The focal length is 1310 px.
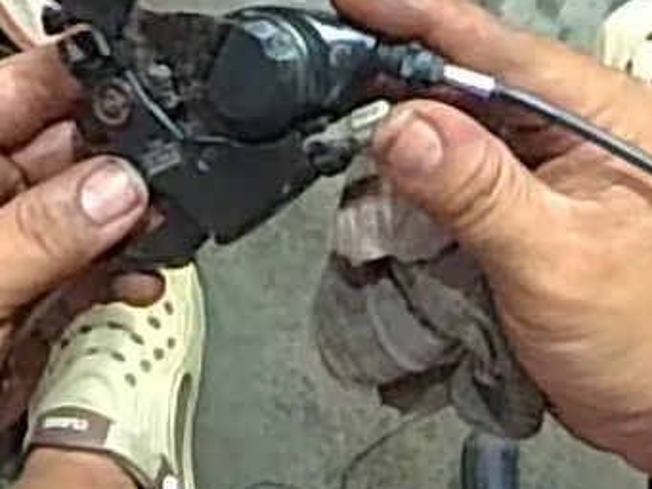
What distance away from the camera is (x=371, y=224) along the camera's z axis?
0.383m

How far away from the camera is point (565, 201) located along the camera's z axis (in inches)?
13.71

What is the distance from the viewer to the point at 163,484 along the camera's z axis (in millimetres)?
878

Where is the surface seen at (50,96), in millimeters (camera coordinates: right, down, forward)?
(-84, -45, 400)

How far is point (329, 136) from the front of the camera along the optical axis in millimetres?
355

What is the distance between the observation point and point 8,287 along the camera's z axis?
360 millimetres

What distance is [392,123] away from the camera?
33.8 centimetres

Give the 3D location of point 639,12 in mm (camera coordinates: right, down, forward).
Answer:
(198, -146, 851)

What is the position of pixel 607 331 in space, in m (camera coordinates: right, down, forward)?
(0.074, 0.023, 0.346)

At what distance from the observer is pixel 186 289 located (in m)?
0.905

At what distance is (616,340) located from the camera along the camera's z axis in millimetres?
347

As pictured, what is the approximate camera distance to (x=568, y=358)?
0.351 meters
